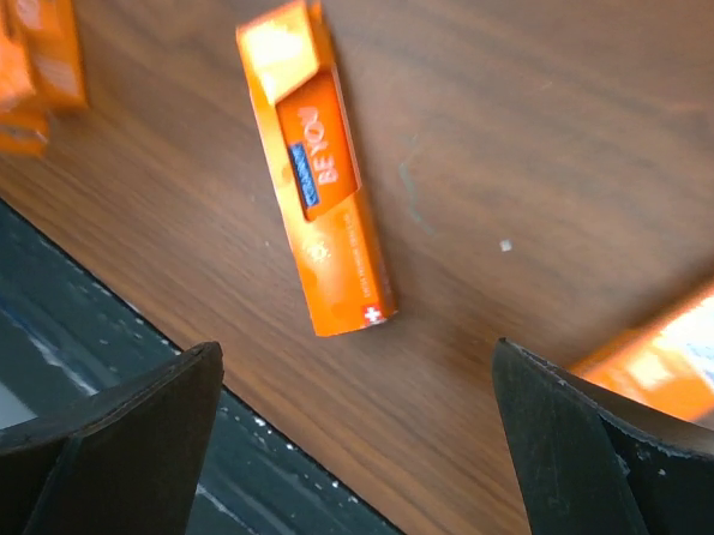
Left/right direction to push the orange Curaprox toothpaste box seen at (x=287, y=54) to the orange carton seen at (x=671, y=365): right.
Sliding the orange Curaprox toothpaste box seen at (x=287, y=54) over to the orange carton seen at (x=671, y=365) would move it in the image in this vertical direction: down.
